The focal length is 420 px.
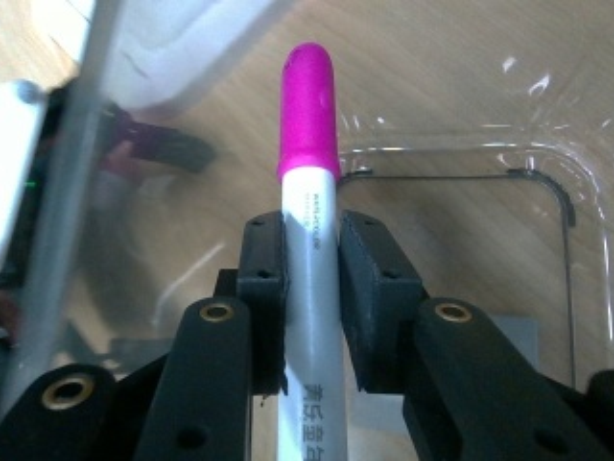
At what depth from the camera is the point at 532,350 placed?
17.4 centimetres

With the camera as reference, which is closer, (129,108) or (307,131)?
(307,131)

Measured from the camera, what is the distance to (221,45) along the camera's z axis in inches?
9.49

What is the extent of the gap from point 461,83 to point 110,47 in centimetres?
16.2

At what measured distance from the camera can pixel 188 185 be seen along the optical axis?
22.8 centimetres

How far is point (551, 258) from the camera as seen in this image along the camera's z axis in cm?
17.9

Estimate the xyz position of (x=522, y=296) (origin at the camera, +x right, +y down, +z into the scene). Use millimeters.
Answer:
(88, 27, 179)

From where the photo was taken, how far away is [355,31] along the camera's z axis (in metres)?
0.221

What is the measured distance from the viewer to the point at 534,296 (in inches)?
7.00

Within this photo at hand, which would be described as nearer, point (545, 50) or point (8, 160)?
point (8, 160)

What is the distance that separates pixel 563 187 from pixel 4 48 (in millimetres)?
365

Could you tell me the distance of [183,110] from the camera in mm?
239

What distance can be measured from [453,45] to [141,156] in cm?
17.8

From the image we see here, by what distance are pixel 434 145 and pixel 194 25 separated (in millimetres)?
161

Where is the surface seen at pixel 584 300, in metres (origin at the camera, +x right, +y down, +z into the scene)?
(0.109, 0.028, 0.174)

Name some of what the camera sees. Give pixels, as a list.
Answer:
- pink cap (307, 106)

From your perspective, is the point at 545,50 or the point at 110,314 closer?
the point at 545,50

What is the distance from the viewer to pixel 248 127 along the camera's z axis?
226 millimetres
